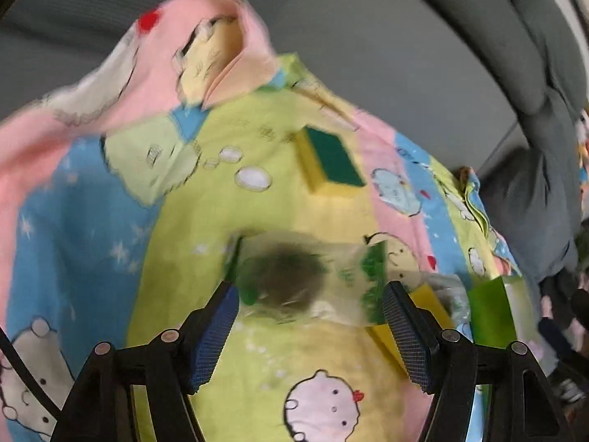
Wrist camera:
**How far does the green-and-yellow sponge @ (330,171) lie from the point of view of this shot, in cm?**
27.9 centimetres

